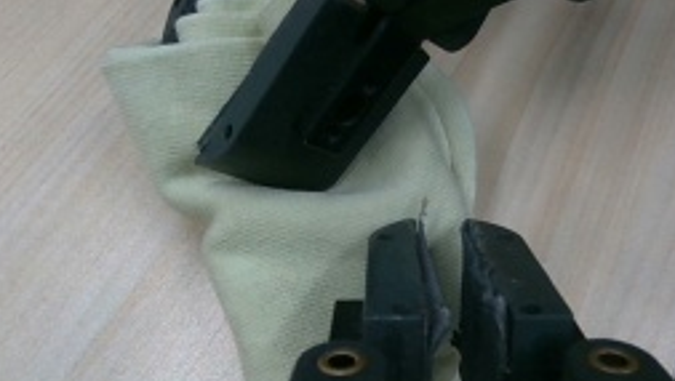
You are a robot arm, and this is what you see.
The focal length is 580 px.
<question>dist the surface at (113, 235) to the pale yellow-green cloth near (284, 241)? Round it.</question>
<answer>Roughly 2 inches</answer>
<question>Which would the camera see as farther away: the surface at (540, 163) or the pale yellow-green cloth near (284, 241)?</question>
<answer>The surface at (540, 163)</answer>
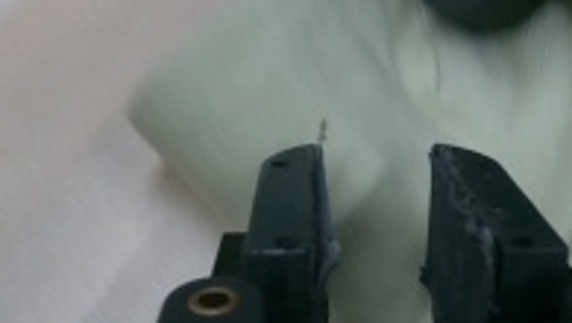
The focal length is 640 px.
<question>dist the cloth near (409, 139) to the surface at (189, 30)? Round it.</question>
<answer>Roughly 3 inches</answer>
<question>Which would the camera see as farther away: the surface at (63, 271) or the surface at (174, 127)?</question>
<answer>The surface at (63, 271)</answer>
